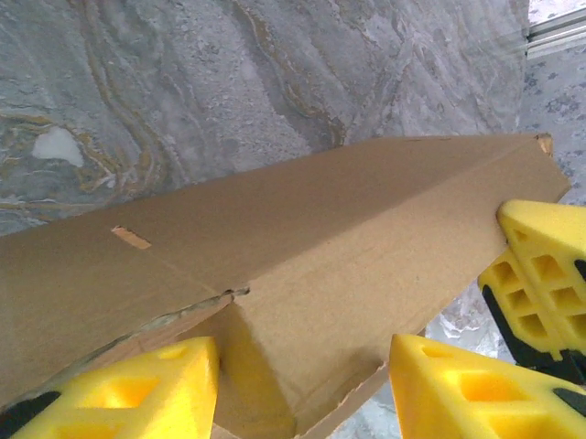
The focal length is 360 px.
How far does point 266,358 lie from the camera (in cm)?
8.7

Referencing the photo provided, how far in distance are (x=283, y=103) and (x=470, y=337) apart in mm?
402

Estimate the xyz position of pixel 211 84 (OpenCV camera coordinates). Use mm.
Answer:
(-55, -87, 229)

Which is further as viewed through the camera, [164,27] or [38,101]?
[164,27]

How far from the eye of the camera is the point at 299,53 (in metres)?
0.274

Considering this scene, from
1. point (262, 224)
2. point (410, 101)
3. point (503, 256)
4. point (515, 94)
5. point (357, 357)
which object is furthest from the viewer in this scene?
point (515, 94)

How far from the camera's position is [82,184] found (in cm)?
18.5

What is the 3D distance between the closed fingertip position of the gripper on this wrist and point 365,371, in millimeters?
19

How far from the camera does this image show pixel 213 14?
228 mm

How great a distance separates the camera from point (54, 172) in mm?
177

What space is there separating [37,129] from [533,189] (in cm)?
24.9

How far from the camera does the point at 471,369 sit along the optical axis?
6.9cm

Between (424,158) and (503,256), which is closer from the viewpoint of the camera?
(503,256)

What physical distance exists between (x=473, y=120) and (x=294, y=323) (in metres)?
0.460

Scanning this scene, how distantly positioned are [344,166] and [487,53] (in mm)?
402

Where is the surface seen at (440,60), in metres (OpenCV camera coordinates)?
(0.163, -0.181, 0.405)

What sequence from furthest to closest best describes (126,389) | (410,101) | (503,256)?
(410,101), (503,256), (126,389)

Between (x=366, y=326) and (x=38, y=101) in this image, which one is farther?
(x=38, y=101)

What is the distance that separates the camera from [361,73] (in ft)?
1.049

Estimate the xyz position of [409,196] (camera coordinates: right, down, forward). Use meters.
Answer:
(0.044, -0.009, 0.140)

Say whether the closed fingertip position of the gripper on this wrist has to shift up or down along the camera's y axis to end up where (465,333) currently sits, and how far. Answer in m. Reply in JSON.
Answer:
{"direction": "down", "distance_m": 0.113}

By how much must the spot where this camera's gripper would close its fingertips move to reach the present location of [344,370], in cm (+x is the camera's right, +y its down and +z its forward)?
(1.1, 0.5, 0.2)

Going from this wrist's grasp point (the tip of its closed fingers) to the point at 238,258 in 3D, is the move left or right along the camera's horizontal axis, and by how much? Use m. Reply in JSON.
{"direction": "left", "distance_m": 0.020}

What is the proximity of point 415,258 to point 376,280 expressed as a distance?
0.068 ft

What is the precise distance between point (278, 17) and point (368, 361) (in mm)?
249

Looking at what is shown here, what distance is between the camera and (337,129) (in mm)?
303

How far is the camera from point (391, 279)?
11.6cm
